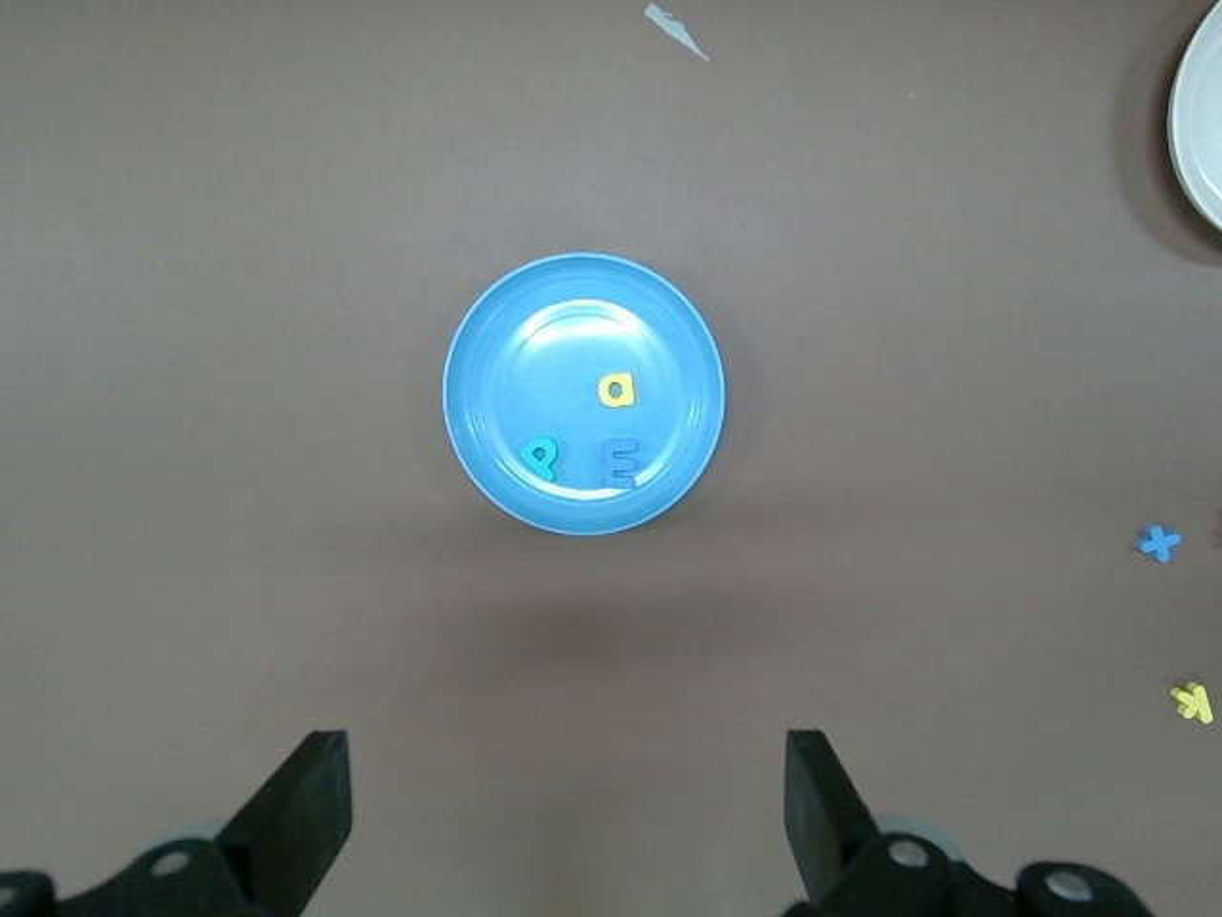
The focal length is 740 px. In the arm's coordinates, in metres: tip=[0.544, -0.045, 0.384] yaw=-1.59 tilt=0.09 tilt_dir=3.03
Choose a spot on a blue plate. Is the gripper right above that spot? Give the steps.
Blue plate: at (583, 392)
Going straight down, the gripper lands at: (607, 458)
Error right in the picture ≈ -0.016 m
Error up in the picture ≈ 0.049 m
Picture right, in the arm's axes = (cos(yaw), sin(yaw)) = (cos(-1.59), sin(-1.59)) = (-0.019, -1.000)
Picture up, in the arm's axes = (-sin(yaw), cos(yaw)) = (1.000, -0.019)
Move = error right × picture right + error up × picture up = -0.016 × (-0.019, -1.000) + 0.049 × (1.000, -0.019) = (0.049, 0.015) m
New position = tip + move = (0.544, -0.045) + (0.049, 0.015) = (0.593, -0.030) m
Length of the move = √(0.049² + 0.015²) = 0.051 m
Lined up (within 0.02 m)? 0.051 ≥ 0.02, so no
